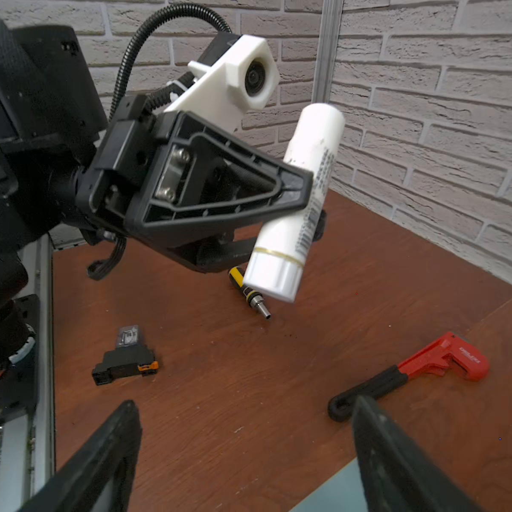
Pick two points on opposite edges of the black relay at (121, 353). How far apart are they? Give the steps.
Real size ≈ 5.6 cm
Edges: (117, 334), (127, 377)
Apparent size = √((127 − 117)² + (377 − 334)²) = 44 px
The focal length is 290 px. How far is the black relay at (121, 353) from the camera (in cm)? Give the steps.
Distance = focal length × real size ÷ apparent size = 290 × 5.6 ÷ 44 = 36.9 cm
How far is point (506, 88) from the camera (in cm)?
48.1
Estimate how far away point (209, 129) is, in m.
0.146
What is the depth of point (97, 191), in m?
0.136
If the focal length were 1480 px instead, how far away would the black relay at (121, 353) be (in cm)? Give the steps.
Distance = focal length × real size ÷ apparent size = 1480 × 5.6 ÷ 44 = 188.4 cm
